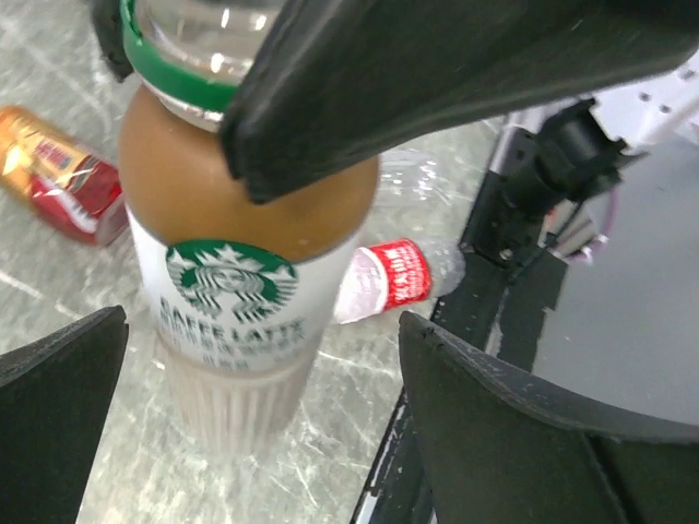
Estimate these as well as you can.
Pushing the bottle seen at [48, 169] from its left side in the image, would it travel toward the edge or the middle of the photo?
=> the middle
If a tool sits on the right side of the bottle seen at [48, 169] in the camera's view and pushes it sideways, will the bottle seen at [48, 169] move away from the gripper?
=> yes
